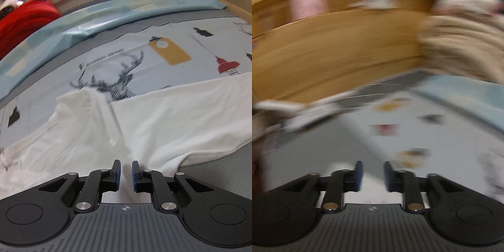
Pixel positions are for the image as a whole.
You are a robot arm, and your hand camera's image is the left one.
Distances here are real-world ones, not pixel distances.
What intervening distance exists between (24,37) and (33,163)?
22.22 inches

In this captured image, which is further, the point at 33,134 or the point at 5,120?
the point at 5,120

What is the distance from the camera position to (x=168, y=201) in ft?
0.196

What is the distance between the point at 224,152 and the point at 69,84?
346mm

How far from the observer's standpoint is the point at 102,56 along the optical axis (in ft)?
1.140

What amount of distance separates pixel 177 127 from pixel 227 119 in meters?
0.092

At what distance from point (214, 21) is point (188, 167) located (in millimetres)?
545

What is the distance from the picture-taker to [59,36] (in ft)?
1.332

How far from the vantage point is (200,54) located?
286 mm

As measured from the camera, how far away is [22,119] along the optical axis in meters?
0.313

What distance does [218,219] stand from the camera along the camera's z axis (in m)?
0.041

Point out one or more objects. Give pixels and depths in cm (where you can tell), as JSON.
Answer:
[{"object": "pale printed bed sheet", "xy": [166, 38], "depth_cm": 33.5}, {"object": "red cloth", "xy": [11, 29]}, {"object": "light blue pillow", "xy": [66, 33], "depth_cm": 39.9}, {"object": "small white garment", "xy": [147, 123], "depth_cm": 23.2}]

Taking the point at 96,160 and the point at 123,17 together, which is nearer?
the point at 96,160

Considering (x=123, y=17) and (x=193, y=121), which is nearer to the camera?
(x=193, y=121)

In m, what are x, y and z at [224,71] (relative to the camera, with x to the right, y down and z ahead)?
(0.214, -0.120, 0.251)

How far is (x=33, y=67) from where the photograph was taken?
0.406 m

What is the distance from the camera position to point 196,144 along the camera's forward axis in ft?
0.636

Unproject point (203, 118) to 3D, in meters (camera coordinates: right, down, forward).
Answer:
(0.127, -0.013, 0.216)
